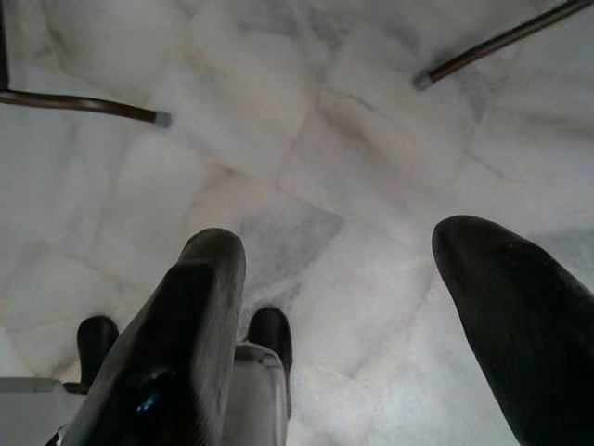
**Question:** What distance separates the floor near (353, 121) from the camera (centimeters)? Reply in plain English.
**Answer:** Roughly 67.5 cm from the viewpoint.

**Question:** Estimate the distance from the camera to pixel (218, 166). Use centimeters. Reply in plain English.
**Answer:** It's 67.0 cm away.

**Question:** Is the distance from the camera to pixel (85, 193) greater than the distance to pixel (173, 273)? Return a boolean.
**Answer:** True

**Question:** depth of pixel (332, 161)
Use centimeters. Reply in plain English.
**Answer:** That's 66.8 cm.

